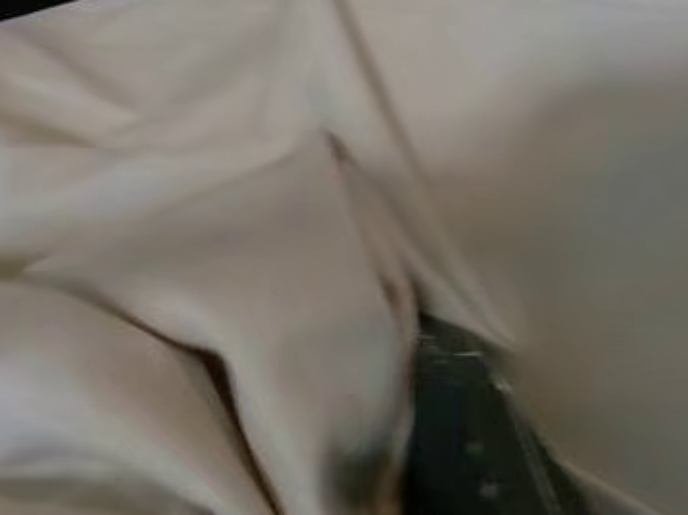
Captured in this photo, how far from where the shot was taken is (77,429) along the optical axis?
0.249ft

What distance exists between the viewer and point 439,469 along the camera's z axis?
0.261ft

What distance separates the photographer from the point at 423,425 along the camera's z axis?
7.9cm

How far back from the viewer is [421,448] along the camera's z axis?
0.08m

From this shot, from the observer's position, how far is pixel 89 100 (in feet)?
0.42

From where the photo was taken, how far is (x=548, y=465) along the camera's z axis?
0.246 feet
